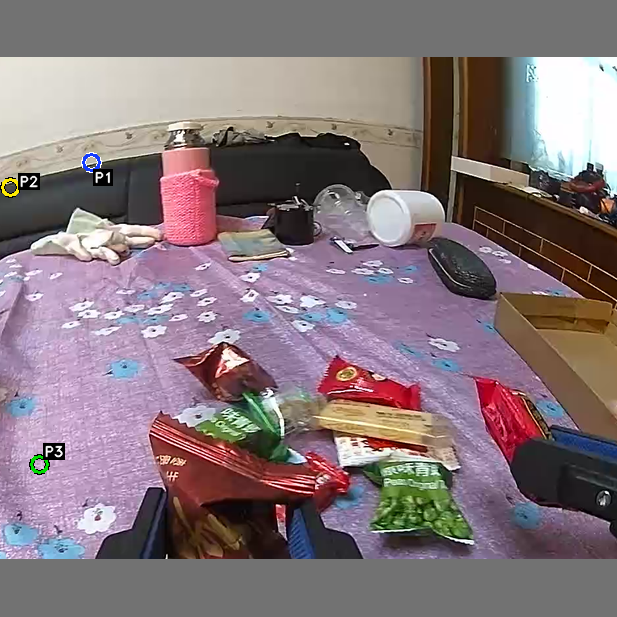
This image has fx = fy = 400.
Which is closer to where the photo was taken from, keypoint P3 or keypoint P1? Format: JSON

{"value": "keypoint P3"}

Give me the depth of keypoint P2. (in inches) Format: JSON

{"value_in": 49.2}

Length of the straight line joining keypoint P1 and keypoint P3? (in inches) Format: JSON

{"value_in": 64.2}

